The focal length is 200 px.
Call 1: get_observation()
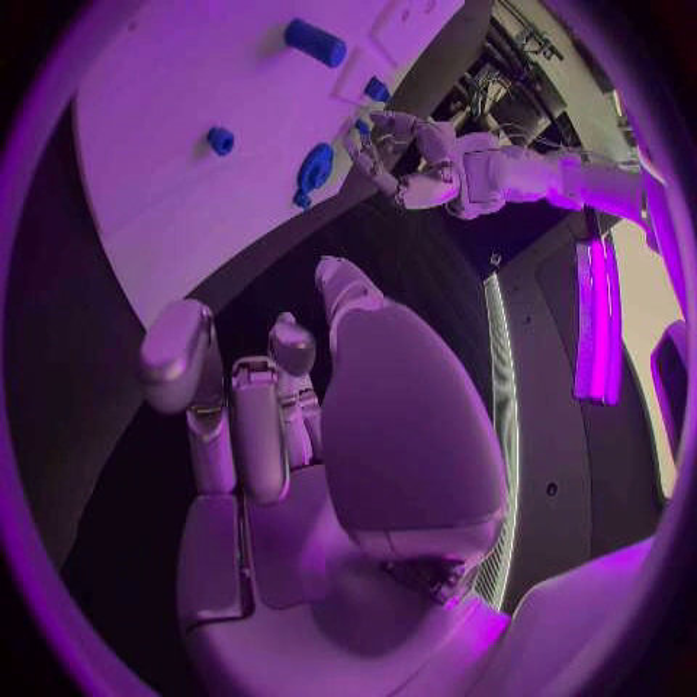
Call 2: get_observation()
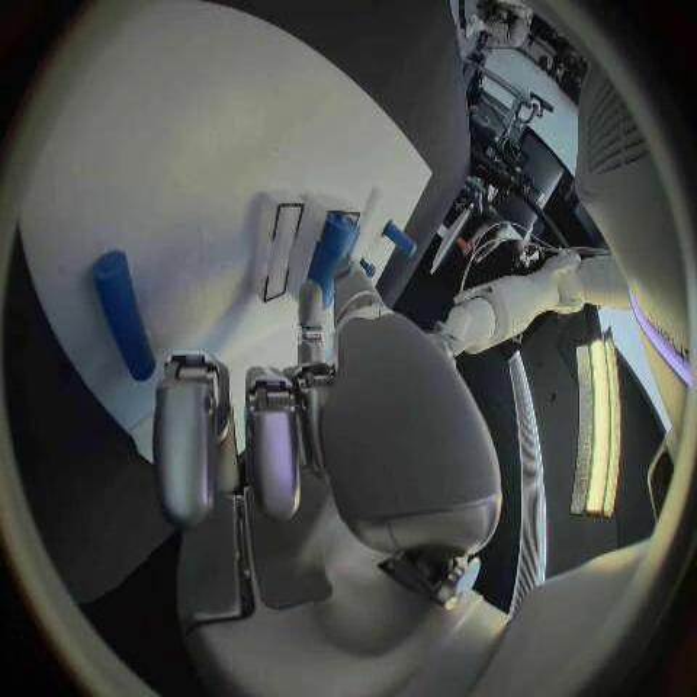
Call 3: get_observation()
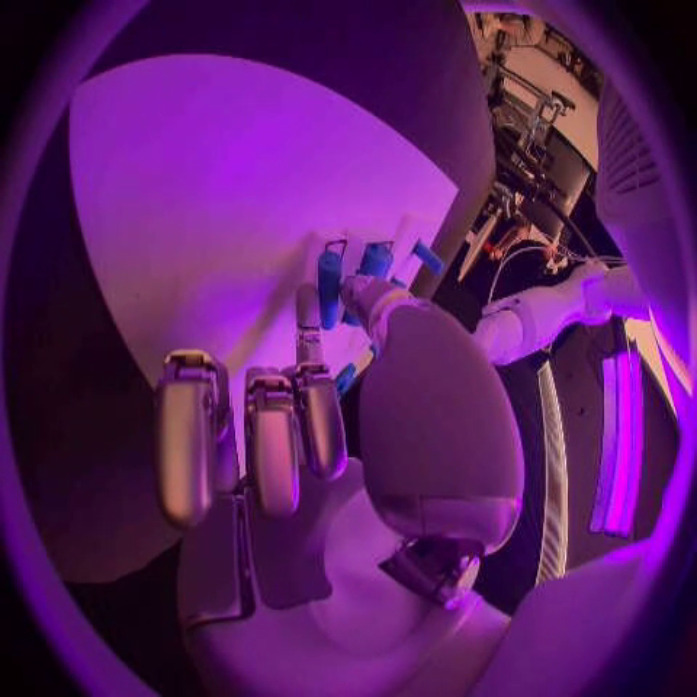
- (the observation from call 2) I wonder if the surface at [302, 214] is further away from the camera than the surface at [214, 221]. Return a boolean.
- True
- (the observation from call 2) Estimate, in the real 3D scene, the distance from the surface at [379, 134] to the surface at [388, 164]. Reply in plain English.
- Approximately 3.7 cm.
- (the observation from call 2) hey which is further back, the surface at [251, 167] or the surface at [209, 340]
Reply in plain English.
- That would be the surface at [209, 340].
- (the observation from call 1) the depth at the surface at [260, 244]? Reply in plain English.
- Close to 25.9 cm.
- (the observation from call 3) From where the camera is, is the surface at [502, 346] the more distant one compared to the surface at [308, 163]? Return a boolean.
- True
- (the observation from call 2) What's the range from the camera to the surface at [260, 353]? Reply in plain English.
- About 17.4 cm.
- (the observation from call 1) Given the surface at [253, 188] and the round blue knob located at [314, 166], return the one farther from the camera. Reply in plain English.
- The round blue knob located at [314, 166], by depth.
